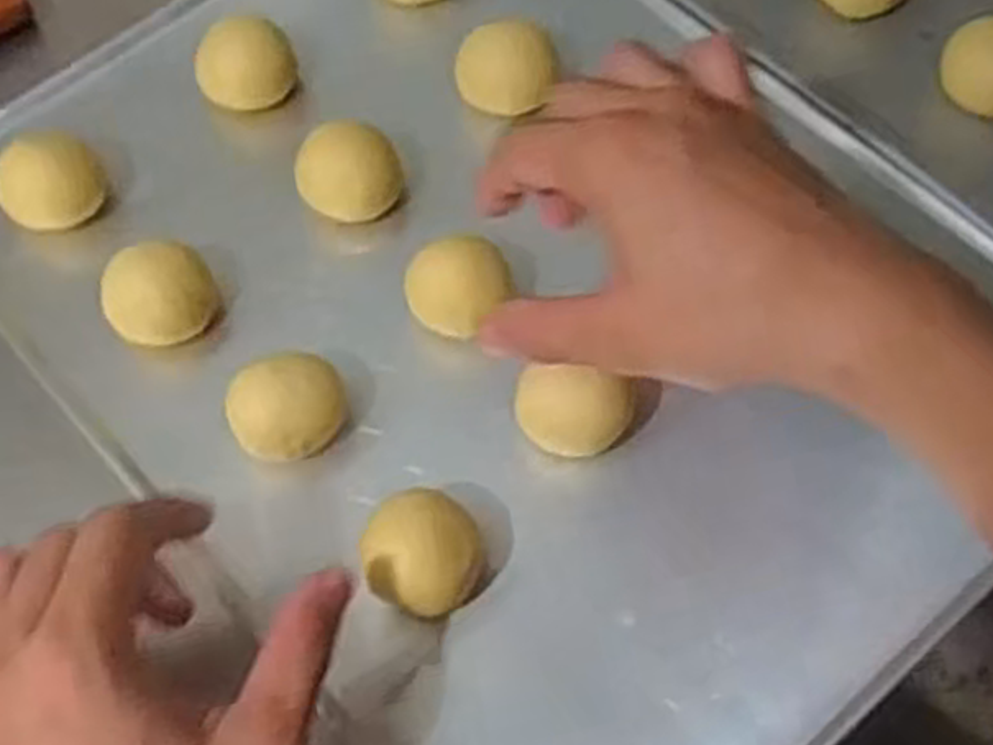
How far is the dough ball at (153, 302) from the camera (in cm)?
49.4
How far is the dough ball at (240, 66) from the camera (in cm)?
54.6
